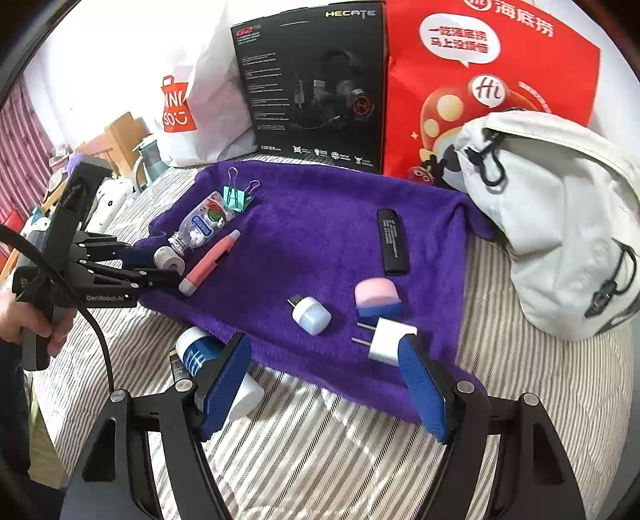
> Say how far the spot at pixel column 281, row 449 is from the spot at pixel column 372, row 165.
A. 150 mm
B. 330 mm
B
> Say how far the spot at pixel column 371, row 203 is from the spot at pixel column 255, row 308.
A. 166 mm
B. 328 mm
A
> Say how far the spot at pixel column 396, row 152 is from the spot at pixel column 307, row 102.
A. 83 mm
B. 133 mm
B
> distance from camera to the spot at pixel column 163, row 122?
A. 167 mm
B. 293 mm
B
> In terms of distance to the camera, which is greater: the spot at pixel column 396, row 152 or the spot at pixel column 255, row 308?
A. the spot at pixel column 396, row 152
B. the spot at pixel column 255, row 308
A
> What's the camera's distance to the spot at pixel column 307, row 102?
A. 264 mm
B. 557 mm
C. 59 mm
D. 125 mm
A
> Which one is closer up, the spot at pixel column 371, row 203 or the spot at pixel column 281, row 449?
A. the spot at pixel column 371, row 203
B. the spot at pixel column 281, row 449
B
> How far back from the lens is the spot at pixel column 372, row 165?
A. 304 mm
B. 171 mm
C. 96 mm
A
